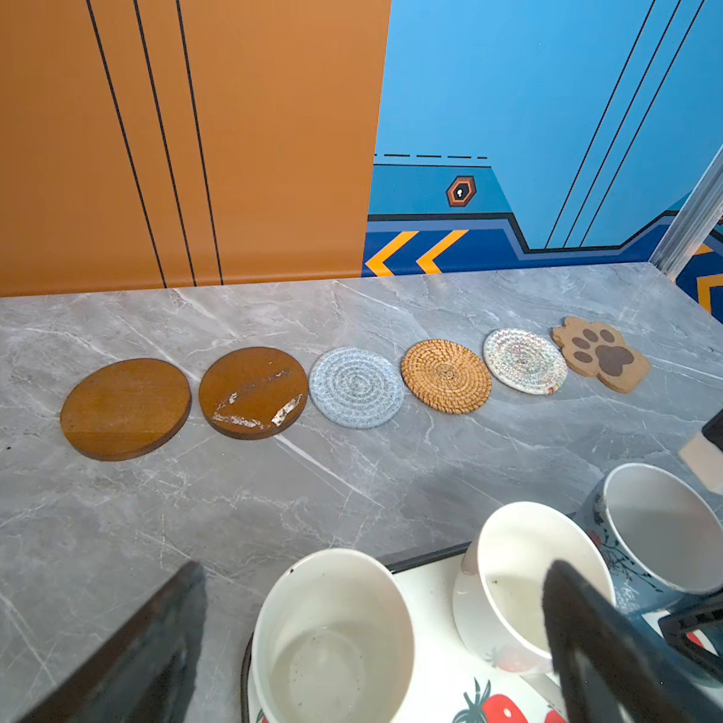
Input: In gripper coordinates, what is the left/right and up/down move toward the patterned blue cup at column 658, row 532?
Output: Shift 21.5 cm to the right and 16.0 cm down.
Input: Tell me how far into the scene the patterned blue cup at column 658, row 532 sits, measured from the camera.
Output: 30.4 cm from the camera.
